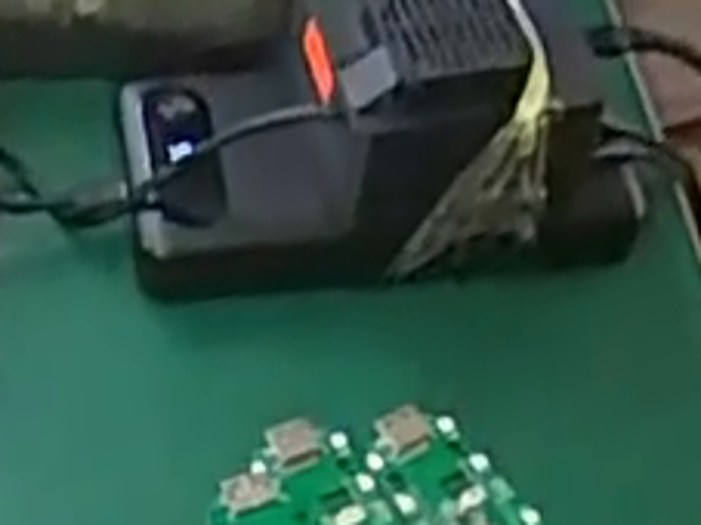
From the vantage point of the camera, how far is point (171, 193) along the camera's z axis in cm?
55.0

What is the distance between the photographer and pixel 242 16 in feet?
1.98

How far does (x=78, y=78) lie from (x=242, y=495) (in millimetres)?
181

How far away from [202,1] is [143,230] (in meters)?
0.09

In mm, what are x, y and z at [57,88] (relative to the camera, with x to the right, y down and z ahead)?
(-97, -58, 622)

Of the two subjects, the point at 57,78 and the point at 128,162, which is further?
the point at 57,78

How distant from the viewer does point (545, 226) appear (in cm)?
57.5

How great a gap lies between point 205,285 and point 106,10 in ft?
0.33

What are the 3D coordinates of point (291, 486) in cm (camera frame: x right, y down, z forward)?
(-1.6, 6.2, 52.2)

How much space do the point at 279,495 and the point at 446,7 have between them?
145mm

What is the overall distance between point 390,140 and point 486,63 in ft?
0.11

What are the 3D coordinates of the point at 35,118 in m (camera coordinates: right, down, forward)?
(-0.103, -0.047, 0.613)

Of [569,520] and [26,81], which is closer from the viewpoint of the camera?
[569,520]

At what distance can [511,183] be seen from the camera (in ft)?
1.79

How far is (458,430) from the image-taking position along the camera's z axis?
543 millimetres

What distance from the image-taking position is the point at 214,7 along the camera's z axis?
59.8 cm

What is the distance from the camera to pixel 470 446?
1.771ft

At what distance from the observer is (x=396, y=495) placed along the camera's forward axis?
527mm

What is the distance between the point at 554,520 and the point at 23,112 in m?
0.22

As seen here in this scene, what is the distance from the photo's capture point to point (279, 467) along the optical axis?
0.52 m
